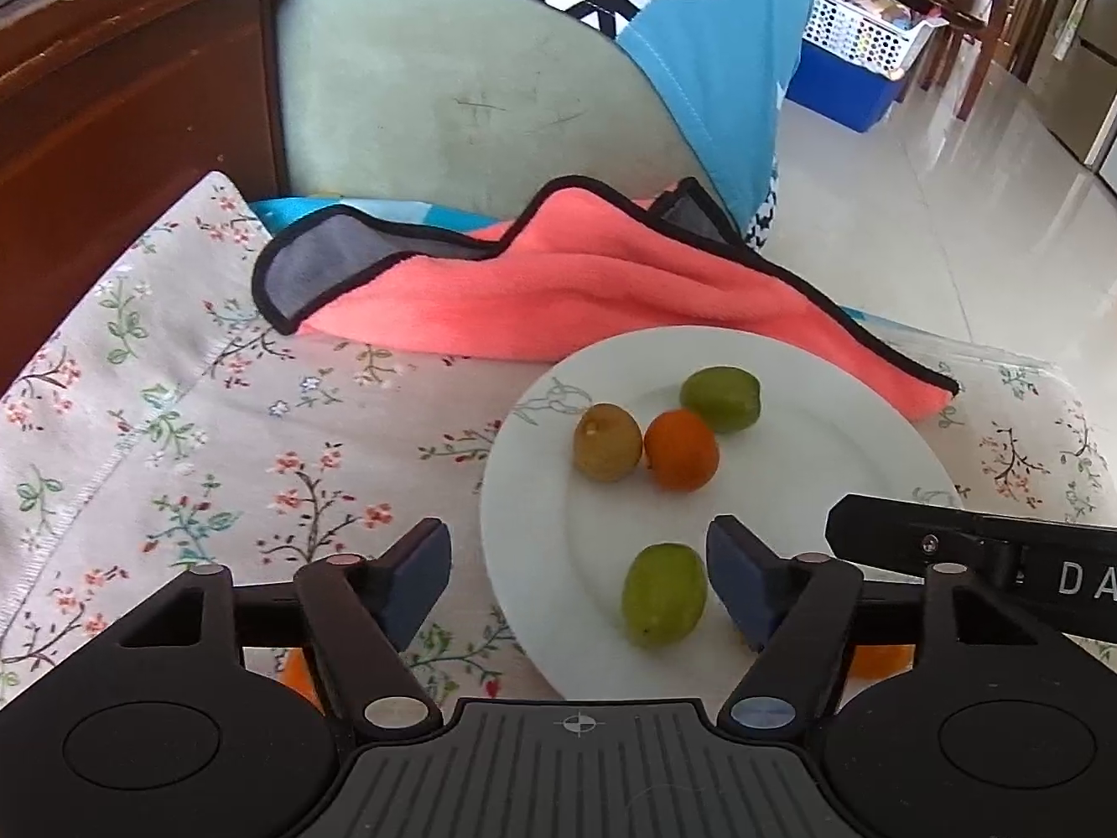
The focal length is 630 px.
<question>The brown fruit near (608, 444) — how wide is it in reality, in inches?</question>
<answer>I'd estimate 1.0 in.</answer>
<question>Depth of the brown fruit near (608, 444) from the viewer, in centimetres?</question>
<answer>About 23.1 cm.</answer>
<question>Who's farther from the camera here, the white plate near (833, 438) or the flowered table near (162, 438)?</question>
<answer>The farther one is the white plate.</answer>
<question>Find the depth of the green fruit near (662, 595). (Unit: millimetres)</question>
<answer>The camera is 188 mm from the green fruit near (662, 595).</answer>
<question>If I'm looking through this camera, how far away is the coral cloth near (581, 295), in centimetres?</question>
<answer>29.2 cm.</answer>
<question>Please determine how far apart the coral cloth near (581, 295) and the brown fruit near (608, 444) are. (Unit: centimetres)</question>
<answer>About 8.8 cm.</answer>
